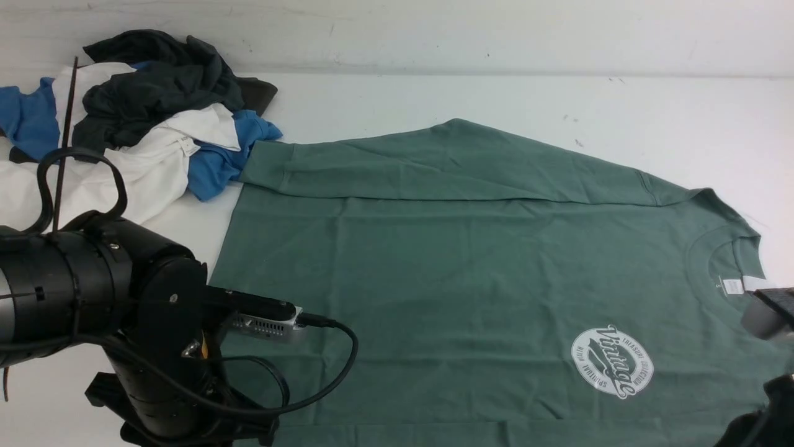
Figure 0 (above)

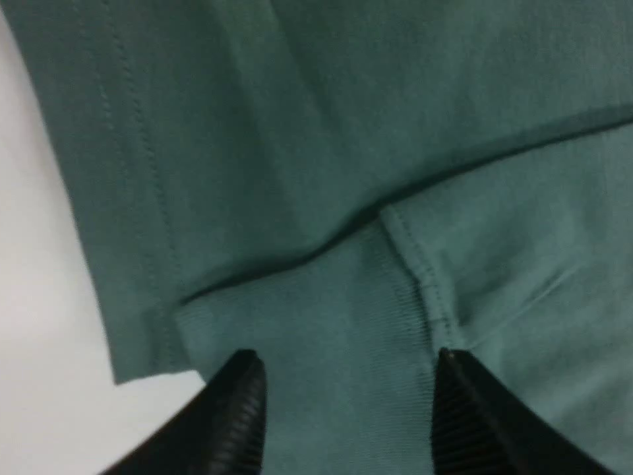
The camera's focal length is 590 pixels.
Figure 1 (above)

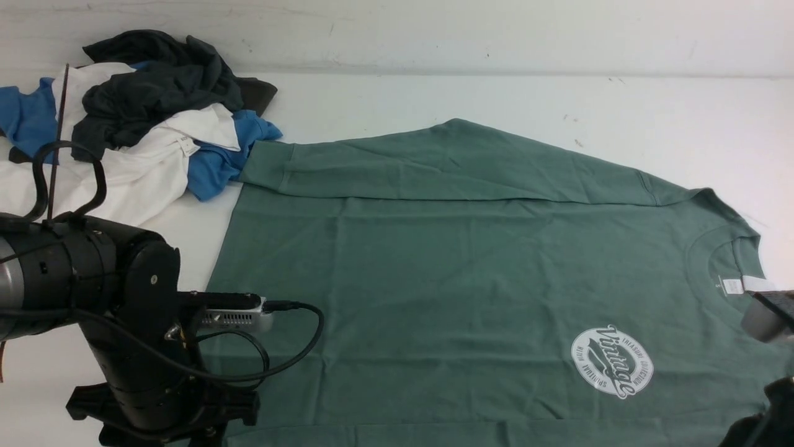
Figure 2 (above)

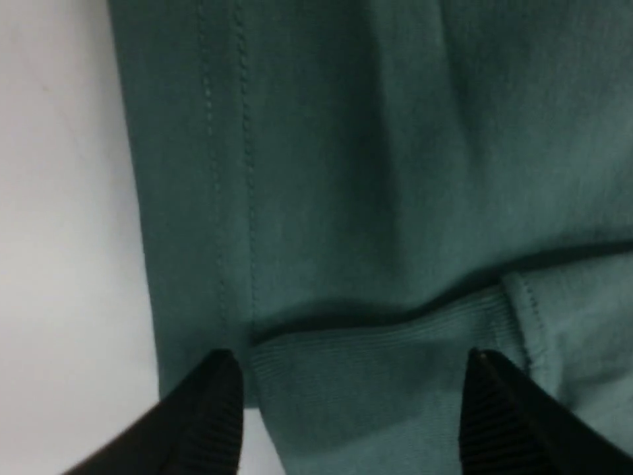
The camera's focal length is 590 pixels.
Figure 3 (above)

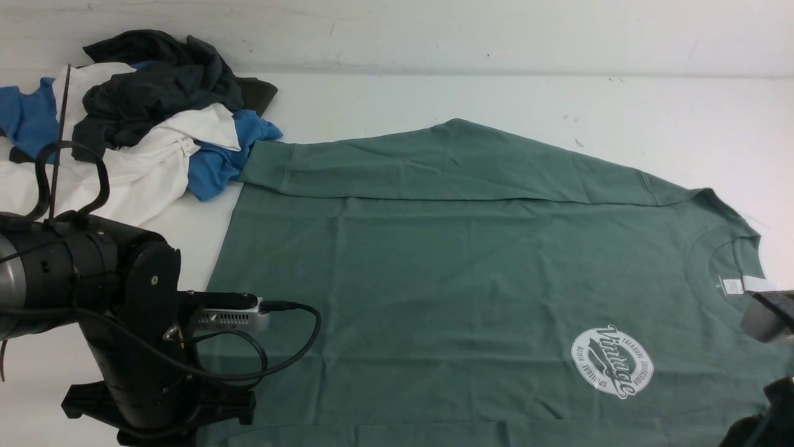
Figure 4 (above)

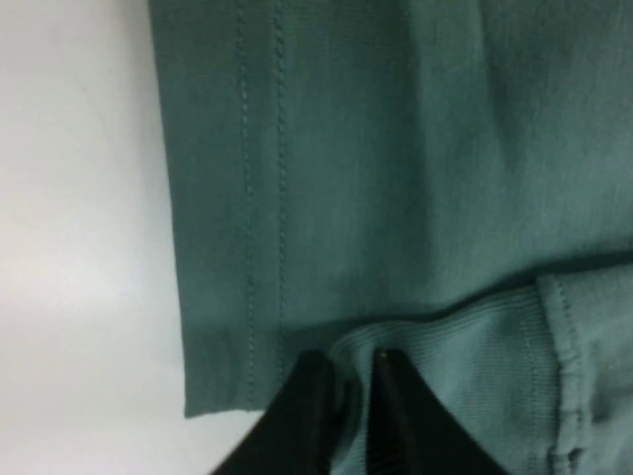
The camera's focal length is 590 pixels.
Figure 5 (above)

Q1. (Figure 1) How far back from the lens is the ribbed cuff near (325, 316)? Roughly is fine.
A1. Approximately 0.13 m.

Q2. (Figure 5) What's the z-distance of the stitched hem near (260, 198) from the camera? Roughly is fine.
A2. Approximately 0.12 m.

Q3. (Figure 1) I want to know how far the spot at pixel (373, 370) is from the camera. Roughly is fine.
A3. Approximately 0.14 m.

